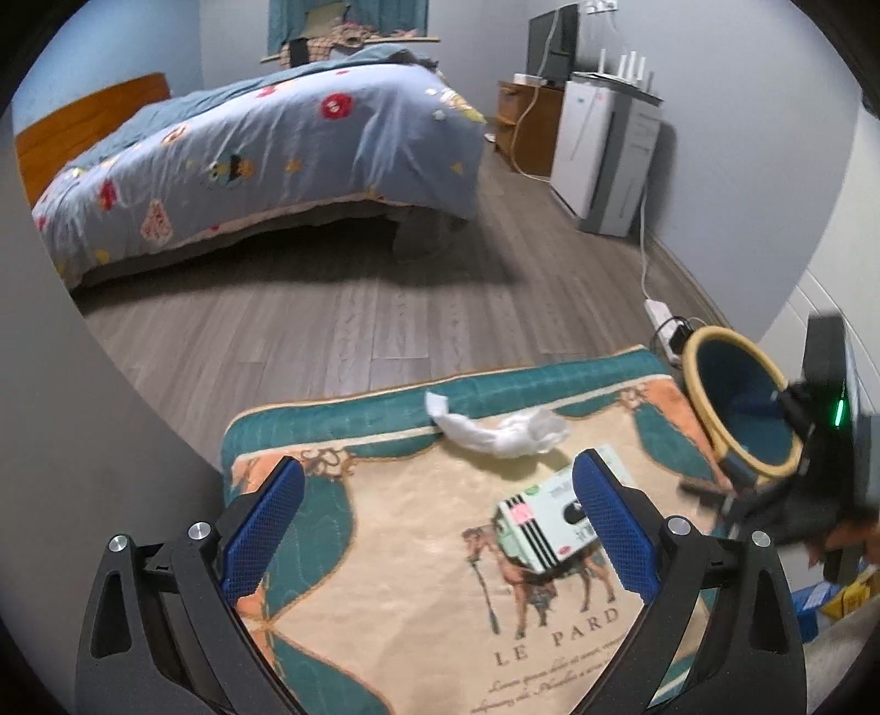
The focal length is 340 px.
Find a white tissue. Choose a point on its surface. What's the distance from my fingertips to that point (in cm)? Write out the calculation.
Where the fingertips would meet: pixel (440, 451), depth ≈ 13.1 cm
White tissue: pixel (536, 430), depth ≈ 28.5 cm
Ahead = object depth - fingertip depth = 28.5 - 13.1 = 15.4 cm
Right of the fingertips ≈ 8.4 cm
Down from the fingertips ≈ 2.4 cm
Straight-line distance = √(ahead² + right² + down²) = √(15.4² + 8.4² + 2.4²) = 17.7 cm
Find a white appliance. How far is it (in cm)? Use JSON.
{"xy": [609, 125], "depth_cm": 77.9}
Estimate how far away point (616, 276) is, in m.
0.918
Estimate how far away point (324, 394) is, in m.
0.607
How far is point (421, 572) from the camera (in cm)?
23.1
